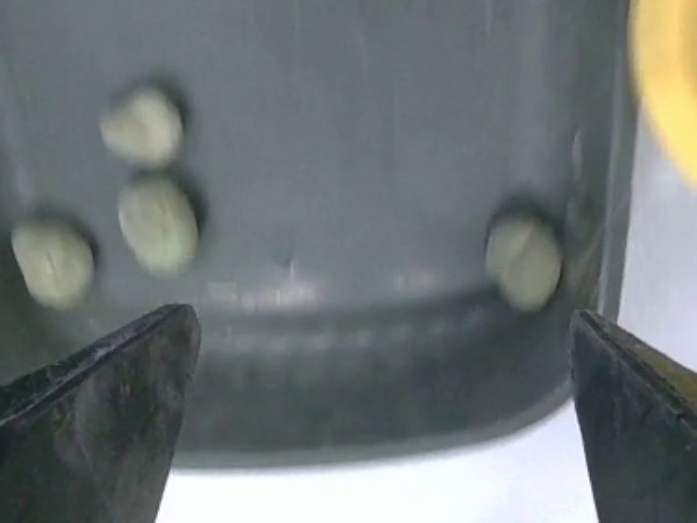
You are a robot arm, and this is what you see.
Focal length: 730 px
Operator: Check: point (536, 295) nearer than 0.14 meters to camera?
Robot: no
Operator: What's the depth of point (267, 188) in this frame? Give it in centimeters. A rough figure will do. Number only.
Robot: 31
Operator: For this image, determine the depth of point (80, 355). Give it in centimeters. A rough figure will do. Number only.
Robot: 11
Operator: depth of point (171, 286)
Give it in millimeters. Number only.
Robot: 326
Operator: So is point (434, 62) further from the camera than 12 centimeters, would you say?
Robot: yes
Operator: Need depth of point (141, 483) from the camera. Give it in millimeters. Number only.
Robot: 116
